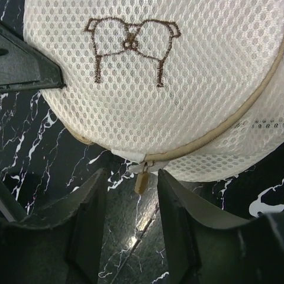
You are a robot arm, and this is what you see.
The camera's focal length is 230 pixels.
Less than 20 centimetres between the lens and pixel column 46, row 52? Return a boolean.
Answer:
true
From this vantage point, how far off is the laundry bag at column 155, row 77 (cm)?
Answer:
~13.8 centimetres
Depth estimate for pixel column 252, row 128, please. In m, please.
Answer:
~0.155 metres
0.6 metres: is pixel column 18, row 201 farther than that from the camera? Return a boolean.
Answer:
false
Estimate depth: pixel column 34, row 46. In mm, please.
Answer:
~145 millimetres
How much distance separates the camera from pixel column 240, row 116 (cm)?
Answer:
~14.0 centimetres
